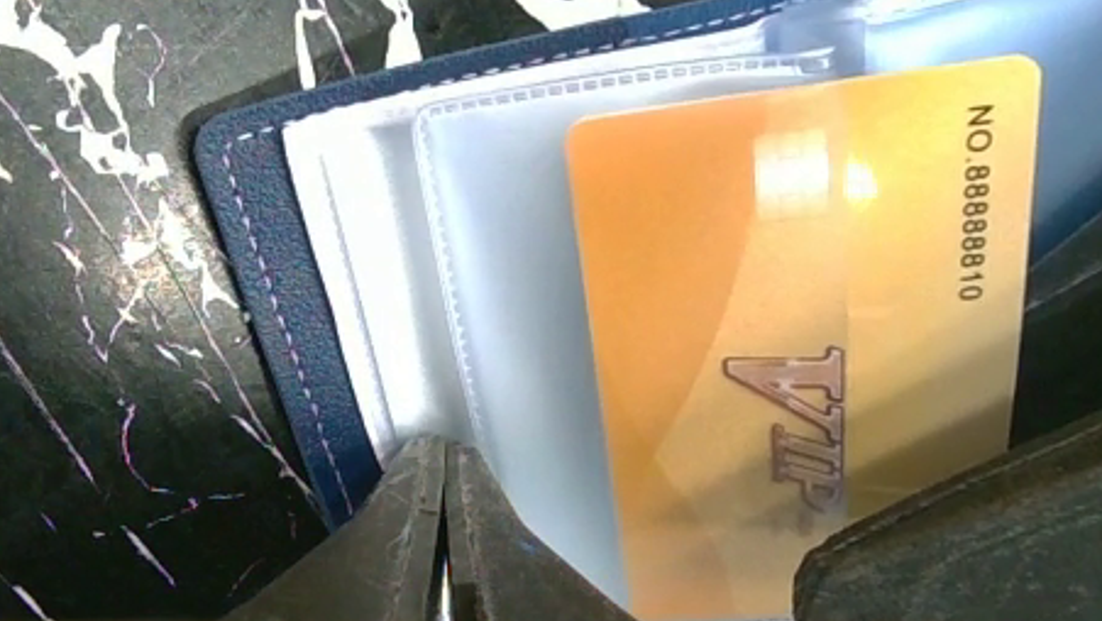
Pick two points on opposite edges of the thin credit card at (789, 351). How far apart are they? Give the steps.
Actual size ≈ 5.3 cm
Edge pixels: (599, 378), (1020, 319)
Size in the image = sqrt((1020 - 599)^2 + (378 - 319)^2) = 425 px
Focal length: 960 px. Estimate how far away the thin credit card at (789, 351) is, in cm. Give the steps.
Distance = focal length * actual size / size in the image = 960 * 5.3 / 425 = 12.0 cm
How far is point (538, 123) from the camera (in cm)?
12.1
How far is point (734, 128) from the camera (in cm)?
11.0
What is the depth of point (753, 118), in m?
0.109
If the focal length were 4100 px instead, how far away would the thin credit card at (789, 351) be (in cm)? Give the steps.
Distance = focal length * actual size / size in the image = 4100 * 5.3 / 425 = 51.1 cm
